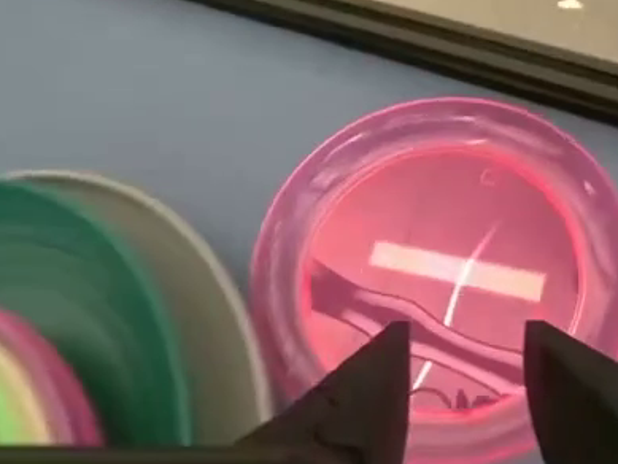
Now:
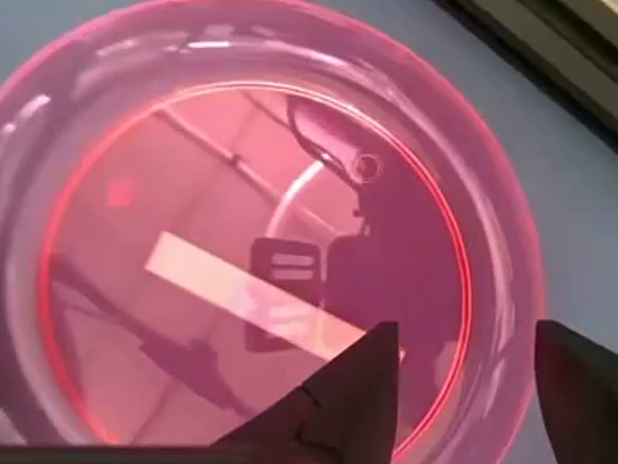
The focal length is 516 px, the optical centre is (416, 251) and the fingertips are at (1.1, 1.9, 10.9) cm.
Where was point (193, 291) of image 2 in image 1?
[399, 269]
